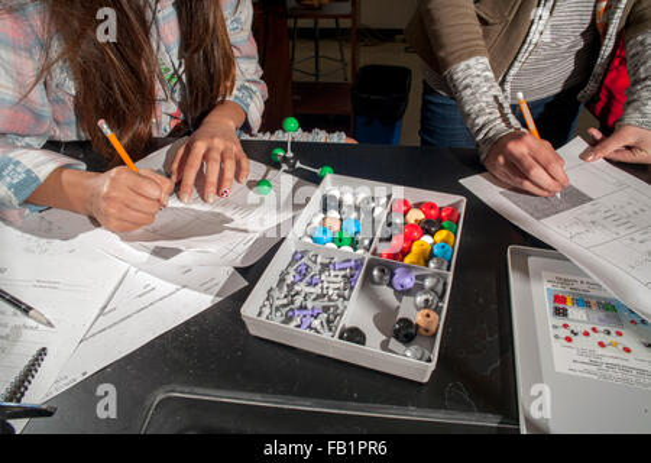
[request] Range to the plastic molecular model kit at 363,275 (metres)? A rough figure will do. Just the number.
[reply] 0.42
[request] Please tell me the depth of the green molecular model at 290,158 as seen from the camera. I need it in metres. A rough figure will do. Just the number.
[reply] 0.54
[request] The surface at 379,321 — depth (metres)? A rough figure will do. Just the number.
[reply] 0.39
[request] Can you tell how far the surface at 103,301 is from the camera (metres)? A rough figure will do. Just the number.
[reply] 0.39
[request] Quick one: depth of the surface at 619,298 (metres)? A rough figure will do. Just the number.
[reply] 0.39
[request] What's the distance from my viewpoint to the surface at 645,374 (metres)? A rough figure will do. Just the number.
[reply] 0.35
